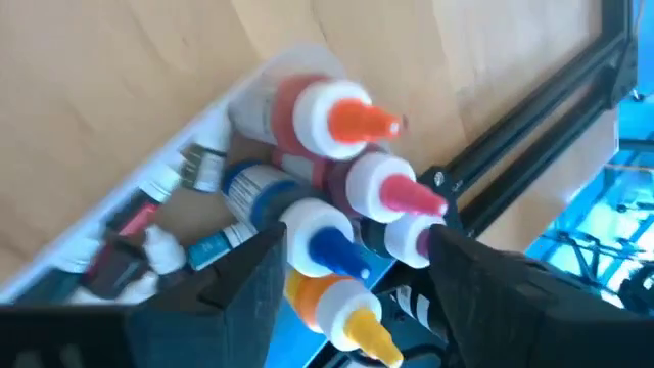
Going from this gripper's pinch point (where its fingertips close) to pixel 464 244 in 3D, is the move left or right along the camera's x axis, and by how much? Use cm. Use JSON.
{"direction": "right", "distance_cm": 2.5}

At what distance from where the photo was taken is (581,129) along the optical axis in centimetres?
37.9

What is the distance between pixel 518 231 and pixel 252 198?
12.95 inches

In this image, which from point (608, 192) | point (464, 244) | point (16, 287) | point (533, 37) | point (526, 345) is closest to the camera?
point (526, 345)

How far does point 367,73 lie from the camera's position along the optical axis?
9.00 inches

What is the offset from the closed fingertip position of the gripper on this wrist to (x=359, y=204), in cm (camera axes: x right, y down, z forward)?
(0.3, -1.0, 2.6)

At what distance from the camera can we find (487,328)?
0.072 metres

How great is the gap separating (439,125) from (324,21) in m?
0.131

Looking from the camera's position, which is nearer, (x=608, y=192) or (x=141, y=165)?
(x=141, y=165)

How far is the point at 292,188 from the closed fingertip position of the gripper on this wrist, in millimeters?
52

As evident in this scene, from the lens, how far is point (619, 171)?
2410mm

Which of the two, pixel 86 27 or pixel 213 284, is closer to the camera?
pixel 213 284

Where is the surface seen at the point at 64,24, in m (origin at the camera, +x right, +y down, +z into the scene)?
(-0.114, -0.070, 0.143)

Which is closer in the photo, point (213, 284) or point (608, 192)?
point (213, 284)

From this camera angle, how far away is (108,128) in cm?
16.1

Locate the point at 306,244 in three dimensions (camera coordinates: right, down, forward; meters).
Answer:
(-0.008, 0.024, 0.128)

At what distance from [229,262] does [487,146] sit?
28.0cm

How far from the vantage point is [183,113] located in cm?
17.7

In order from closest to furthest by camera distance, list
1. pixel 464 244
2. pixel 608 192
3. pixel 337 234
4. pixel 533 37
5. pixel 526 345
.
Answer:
pixel 526 345 < pixel 464 244 < pixel 337 234 < pixel 533 37 < pixel 608 192

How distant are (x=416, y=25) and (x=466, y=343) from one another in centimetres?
22.3

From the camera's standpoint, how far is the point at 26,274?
15.6 cm

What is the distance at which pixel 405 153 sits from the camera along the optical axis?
10.41 inches

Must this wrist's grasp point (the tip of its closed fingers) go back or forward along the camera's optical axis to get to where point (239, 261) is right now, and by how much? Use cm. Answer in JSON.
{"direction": "back", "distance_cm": 3.2}

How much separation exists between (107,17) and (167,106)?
4.5 centimetres

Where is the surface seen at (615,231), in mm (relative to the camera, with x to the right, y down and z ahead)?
(2213, 366, 2506)

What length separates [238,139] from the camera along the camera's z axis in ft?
0.636
